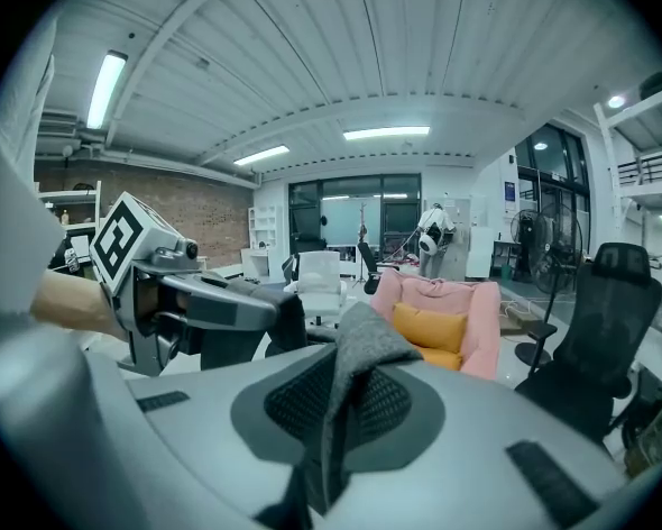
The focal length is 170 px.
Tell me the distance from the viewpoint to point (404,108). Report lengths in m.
approximately 1.57 m
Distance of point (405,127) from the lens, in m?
approximately 1.76 m
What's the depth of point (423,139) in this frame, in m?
approximately 2.52 m
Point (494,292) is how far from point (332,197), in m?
approximately 4.37 m
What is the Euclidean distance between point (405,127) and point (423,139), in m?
approximately 1.23 m
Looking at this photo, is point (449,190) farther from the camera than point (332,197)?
no
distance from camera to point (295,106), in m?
approximately 1.87 m
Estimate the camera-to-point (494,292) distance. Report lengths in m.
approximately 0.59 m
